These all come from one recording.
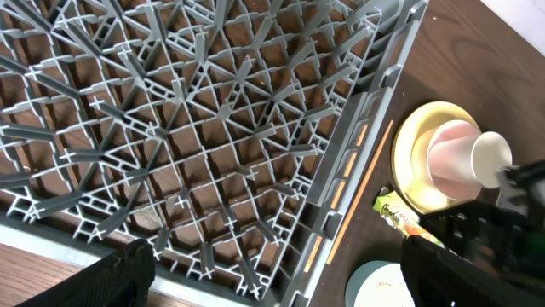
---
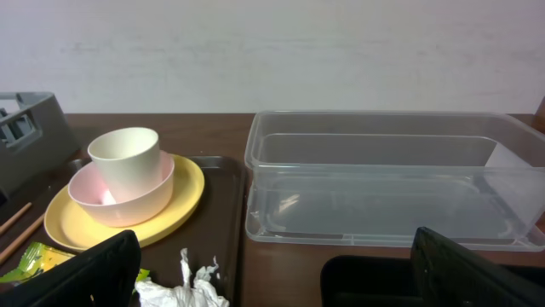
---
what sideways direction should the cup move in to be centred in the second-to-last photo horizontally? left
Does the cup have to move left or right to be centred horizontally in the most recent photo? right
